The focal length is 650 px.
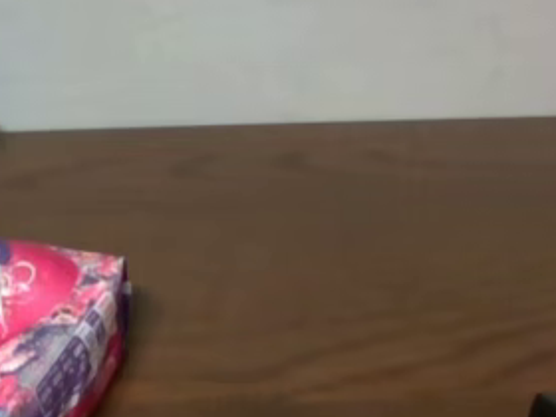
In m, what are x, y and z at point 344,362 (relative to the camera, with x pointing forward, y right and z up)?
(0.342, 0.034, -0.080)

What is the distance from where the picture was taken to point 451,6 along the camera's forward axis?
564mm

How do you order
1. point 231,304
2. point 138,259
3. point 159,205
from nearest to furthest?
point 231,304 < point 138,259 < point 159,205

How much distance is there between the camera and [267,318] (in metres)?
0.369

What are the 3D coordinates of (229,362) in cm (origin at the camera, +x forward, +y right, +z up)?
(33.6, -2.6, -8.1)

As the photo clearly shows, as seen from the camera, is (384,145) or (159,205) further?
(384,145)

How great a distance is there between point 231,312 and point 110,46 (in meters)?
0.289

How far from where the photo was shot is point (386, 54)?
22.76 inches

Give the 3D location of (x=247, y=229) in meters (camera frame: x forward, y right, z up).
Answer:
(0.451, -0.023, -0.015)

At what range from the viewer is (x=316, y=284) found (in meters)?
0.400

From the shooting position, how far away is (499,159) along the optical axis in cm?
55.7

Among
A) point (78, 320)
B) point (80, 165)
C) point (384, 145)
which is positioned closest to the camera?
point (78, 320)

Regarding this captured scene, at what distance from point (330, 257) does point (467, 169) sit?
174 millimetres

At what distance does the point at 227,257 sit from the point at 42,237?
13.1 centimetres

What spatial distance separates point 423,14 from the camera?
0.565 m

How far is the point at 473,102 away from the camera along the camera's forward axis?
612mm

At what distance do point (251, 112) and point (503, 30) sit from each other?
223 millimetres

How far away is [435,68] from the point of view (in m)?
0.590

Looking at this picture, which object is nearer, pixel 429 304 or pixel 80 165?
pixel 429 304

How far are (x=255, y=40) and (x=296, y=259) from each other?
0.736ft

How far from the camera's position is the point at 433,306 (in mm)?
387

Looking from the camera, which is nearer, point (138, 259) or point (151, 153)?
point (138, 259)

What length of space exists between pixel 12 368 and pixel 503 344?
0.254 m
